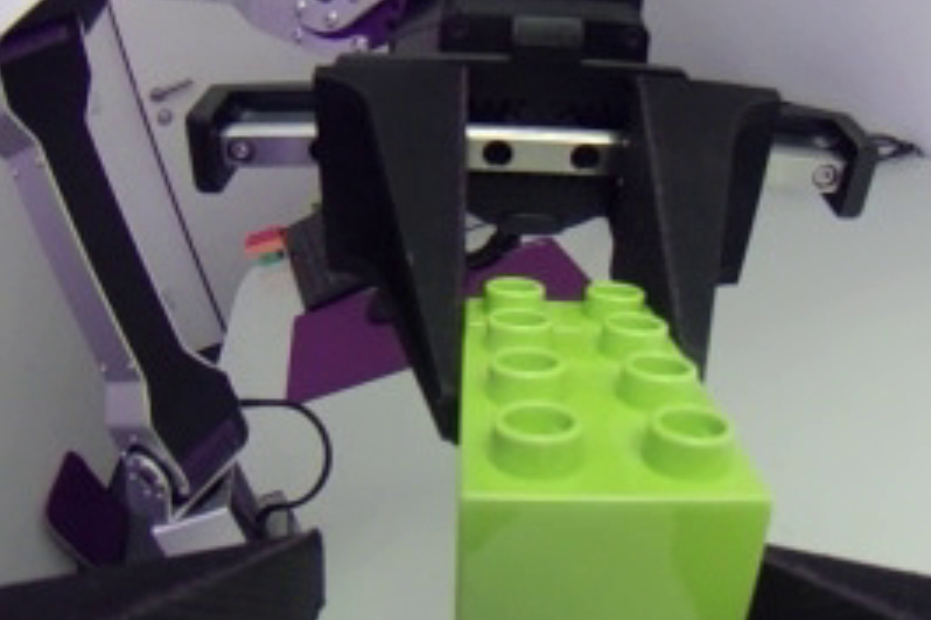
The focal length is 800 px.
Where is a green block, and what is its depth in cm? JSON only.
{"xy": [610, 488], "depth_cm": 7.6}
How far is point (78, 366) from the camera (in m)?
2.083
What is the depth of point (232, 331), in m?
1.035
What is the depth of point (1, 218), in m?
1.799
